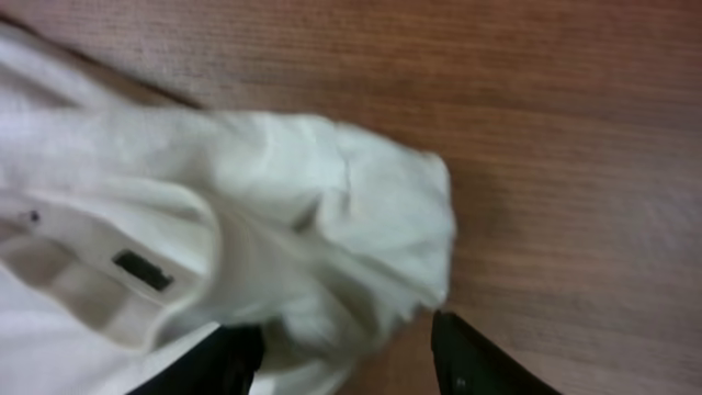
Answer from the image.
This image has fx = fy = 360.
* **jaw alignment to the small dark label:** 6 cm to the left; 1 cm up
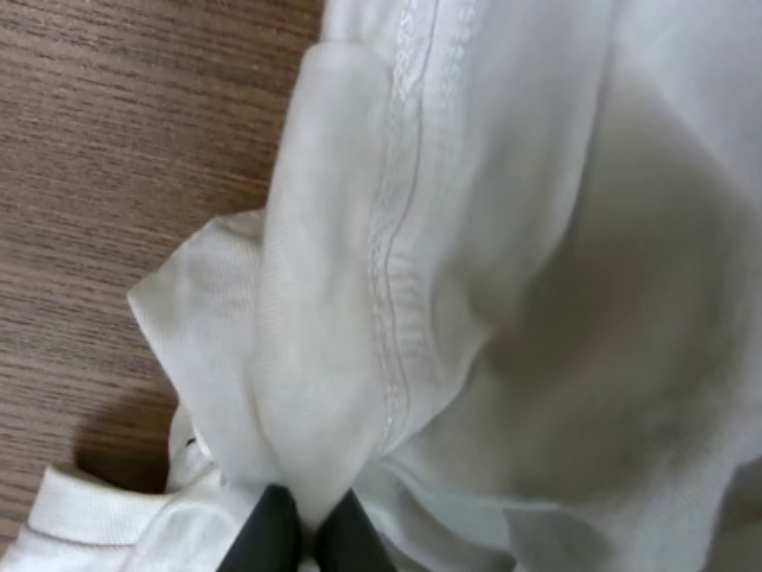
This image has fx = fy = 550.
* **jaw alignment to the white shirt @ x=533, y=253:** 4 cm to the right; 3 cm up
